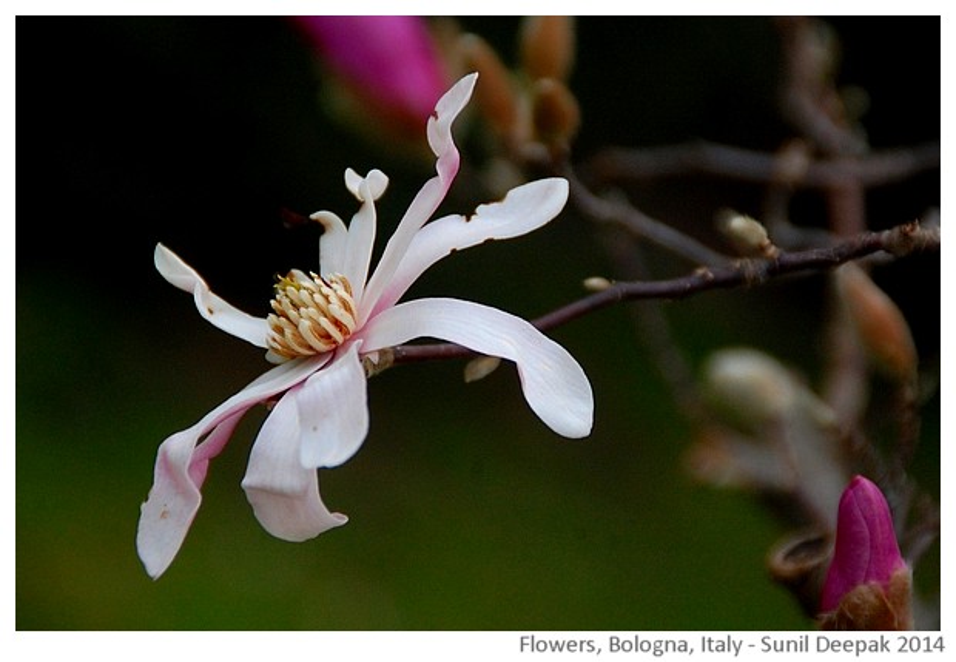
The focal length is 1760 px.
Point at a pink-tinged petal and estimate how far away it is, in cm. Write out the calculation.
Position in the image: (424, 195)
Edge pixels: (360, 324), (474, 74)
Span in pixels = sqrt((474 - 360)^2 + (324 - 74)^2) = 275 px
True span: about 4.7 cm
Depth = focal length * true span / span in pixels = 1760 * 4.7 / 275 = 30.1 cm
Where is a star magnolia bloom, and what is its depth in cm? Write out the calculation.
Position in the image: (346, 338)
Edge pixels: (138, 537), (563, 181)
Span in pixels = sqrt((563 - 138)^2 + (537 - 181)^2) = 554 px
True span: about 9.4 cm
Depth = focal length * true span / span in pixels = 1760 * 9.4 / 554 = 29.9 cm
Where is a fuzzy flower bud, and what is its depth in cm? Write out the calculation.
Position in the image: (865, 567)
Edge pixels: (861, 476), (868, 628)
Span in pixels = sqrt((868 - 861)^2 + (628 - 476)^2) = 152 px
True span: about 2.7 cm
Depth = focal length * true span / span in pixels = 1760 * 2.7 / 152 = 31.3 cm
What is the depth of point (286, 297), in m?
0.322
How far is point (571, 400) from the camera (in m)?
0.285
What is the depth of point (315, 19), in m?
0.440
